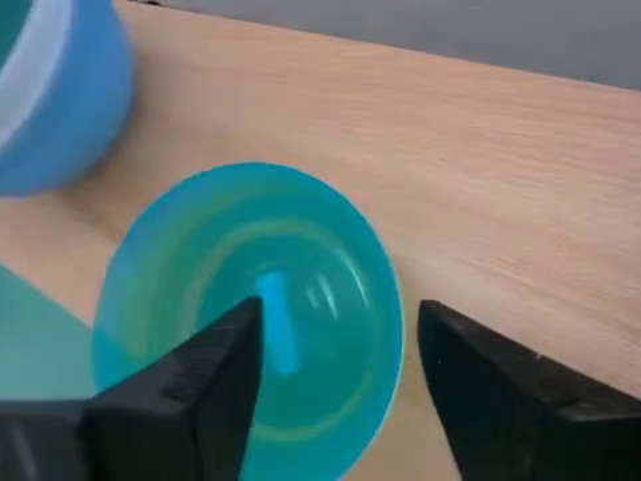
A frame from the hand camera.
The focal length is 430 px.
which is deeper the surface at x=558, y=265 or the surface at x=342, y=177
The surface at x=342, y=177
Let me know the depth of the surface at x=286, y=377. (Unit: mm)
178 millimetres
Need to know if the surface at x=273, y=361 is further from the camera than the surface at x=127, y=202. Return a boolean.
False
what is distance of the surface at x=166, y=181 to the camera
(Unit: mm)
247 millimetres
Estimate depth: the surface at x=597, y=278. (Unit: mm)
165 millimetres
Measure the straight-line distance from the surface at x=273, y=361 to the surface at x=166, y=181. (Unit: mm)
129 millimetres
